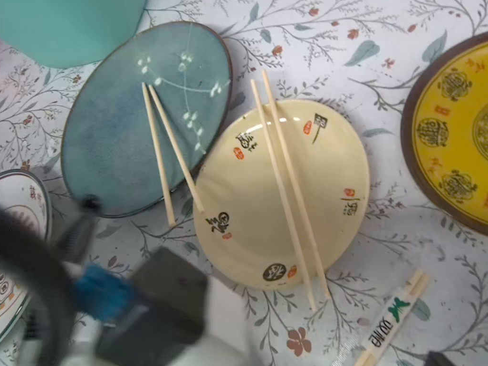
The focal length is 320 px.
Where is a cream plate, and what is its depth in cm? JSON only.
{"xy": [241, 227], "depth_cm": 27.1}
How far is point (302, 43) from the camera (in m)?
0.32
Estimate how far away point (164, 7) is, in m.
0.42
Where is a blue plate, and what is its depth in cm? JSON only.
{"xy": [175, 57], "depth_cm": 36.2}
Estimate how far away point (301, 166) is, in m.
0.27
